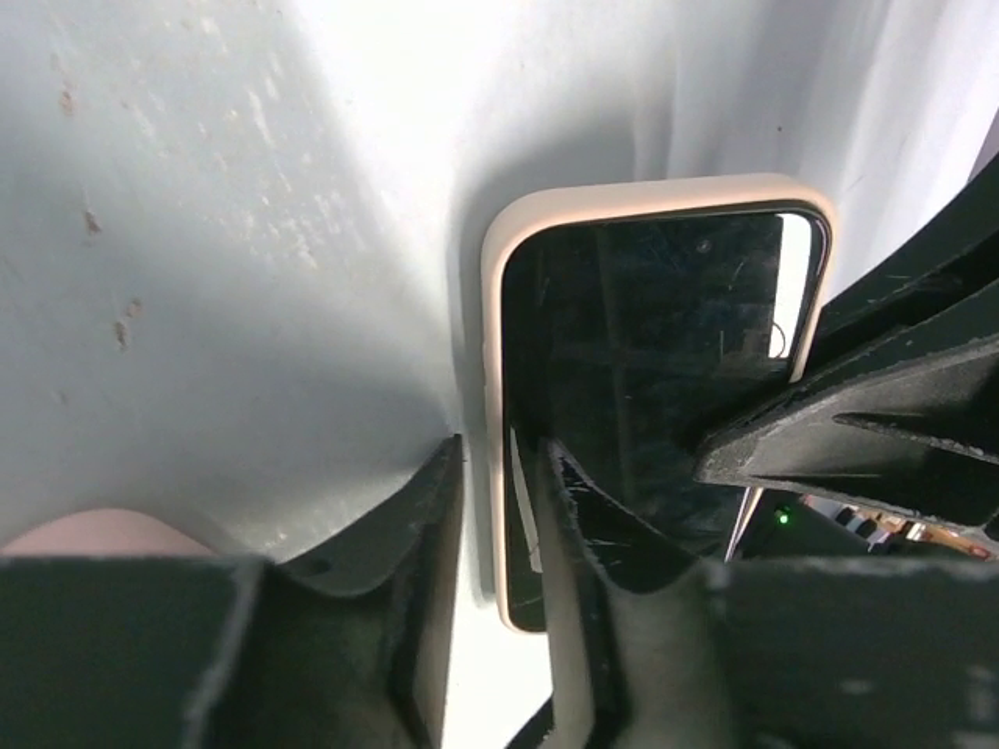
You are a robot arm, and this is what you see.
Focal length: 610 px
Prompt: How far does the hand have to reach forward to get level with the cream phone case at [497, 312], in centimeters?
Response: 0.8cm.

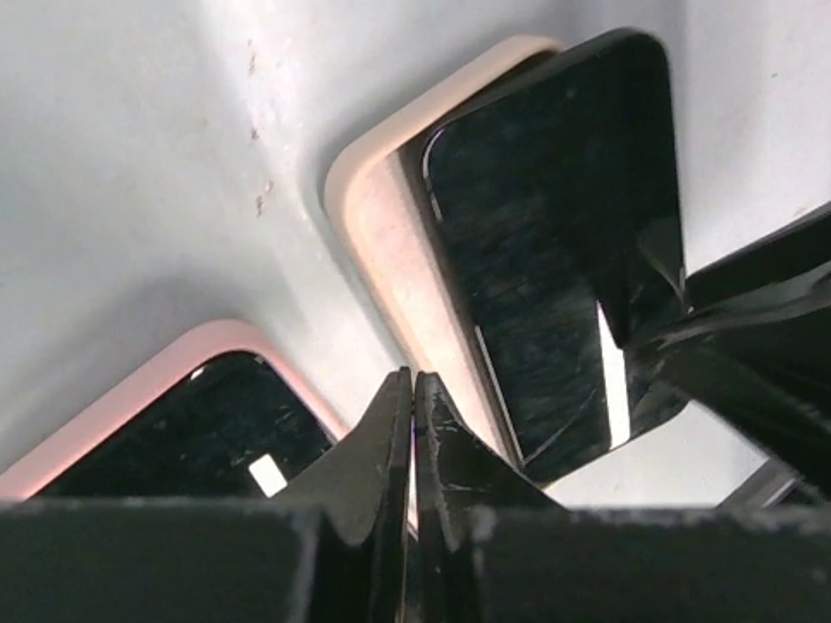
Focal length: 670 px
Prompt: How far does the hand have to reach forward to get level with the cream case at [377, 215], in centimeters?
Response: 4.4cm.

